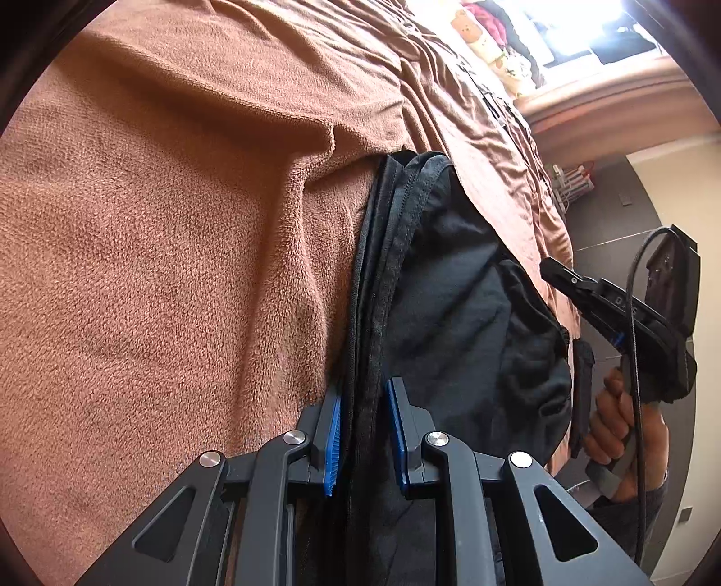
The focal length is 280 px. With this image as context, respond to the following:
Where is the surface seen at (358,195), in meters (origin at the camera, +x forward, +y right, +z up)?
(0.142, -0.003, 0.064)

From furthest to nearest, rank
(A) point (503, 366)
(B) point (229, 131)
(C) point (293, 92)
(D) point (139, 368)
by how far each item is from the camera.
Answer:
(A) point (503, 366) → (C) point (293, 92) → (B) point (229, 131) → (D) point (139, 368)

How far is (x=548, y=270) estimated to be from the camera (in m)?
0.217

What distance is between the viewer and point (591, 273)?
1282mm

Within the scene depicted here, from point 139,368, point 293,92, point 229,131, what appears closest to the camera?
point 139,368

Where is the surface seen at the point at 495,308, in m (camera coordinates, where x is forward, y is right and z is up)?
(0.218, 0.114, 0.003)

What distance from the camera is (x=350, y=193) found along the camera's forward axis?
139 millimetres

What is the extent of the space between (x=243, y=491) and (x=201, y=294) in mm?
64

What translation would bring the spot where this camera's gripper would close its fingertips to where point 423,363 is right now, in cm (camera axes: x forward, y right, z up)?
(2.2, 3.5, 0.6)

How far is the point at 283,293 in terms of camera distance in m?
0.099

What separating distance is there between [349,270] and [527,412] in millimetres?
213

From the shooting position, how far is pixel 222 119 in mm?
88

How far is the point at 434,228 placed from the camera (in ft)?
0.582

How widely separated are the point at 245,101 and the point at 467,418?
0.215 m

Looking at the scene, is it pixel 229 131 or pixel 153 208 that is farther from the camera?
pixel 229 131

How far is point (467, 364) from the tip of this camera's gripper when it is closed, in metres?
0.085

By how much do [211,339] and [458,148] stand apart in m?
0.352

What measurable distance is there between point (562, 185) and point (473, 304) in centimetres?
167.5

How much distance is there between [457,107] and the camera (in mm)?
325

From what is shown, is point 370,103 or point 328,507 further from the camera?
point 370,103

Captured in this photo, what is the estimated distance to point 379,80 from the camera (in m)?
0.203

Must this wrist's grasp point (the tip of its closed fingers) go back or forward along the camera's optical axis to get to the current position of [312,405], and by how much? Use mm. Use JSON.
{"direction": "back", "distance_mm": 30}

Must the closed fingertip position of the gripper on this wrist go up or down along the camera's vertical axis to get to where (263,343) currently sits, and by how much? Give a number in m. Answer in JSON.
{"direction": "up", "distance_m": 0.024}

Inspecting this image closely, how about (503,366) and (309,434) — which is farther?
(503,366)

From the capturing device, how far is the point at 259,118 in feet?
0.302

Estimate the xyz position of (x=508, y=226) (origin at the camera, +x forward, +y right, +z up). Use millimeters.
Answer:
(344, 210, 124)

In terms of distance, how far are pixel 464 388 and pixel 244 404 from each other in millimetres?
138
